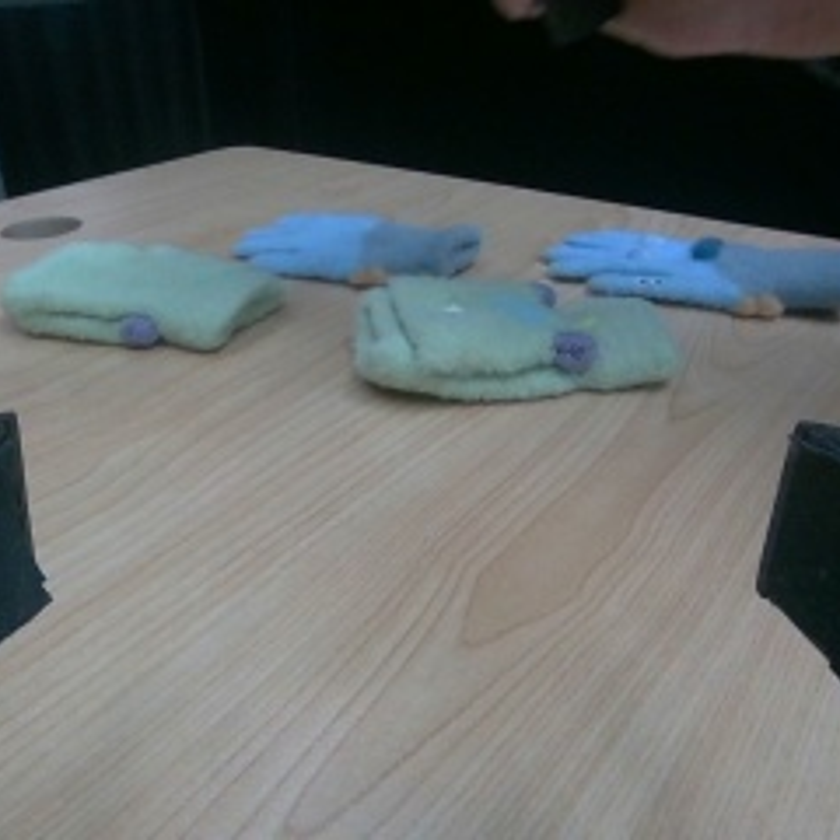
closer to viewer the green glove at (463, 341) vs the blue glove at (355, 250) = The green glove.
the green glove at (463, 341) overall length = 11.7 centimeters.
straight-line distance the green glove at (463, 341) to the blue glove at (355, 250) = 14.1 centimeters.
